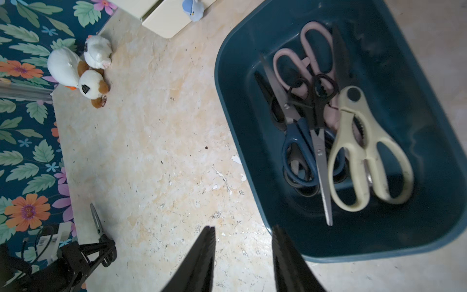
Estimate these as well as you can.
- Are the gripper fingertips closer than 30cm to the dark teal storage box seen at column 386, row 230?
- yes
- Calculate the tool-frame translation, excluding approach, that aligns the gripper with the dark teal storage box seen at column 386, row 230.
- right by 13.5cm, down by 4.6cm
